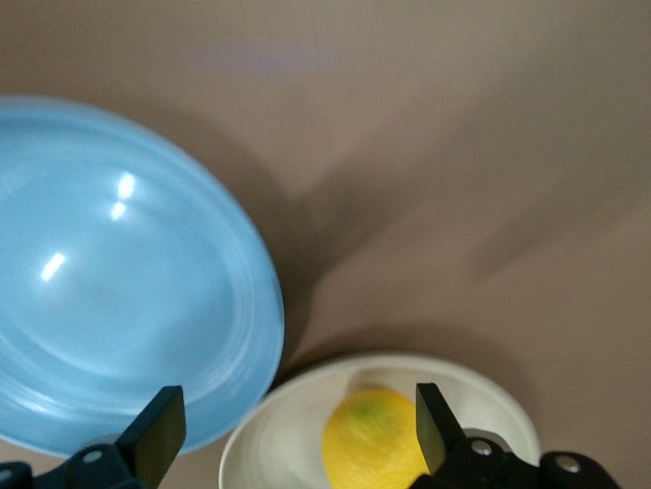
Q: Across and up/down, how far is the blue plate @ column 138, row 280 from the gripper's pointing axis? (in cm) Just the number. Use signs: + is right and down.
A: -8.6, -3.7
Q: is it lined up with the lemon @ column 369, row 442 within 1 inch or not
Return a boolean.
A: false
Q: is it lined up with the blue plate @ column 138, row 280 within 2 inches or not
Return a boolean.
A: false
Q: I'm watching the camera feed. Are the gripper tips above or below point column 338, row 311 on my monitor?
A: below
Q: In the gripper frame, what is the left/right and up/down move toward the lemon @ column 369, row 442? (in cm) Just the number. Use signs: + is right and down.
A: 3.4, 5.3
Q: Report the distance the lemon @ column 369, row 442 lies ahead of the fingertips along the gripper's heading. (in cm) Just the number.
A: 4.3
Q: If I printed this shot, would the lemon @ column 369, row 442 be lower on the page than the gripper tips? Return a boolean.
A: true
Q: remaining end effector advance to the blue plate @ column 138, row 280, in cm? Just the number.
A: 4.3
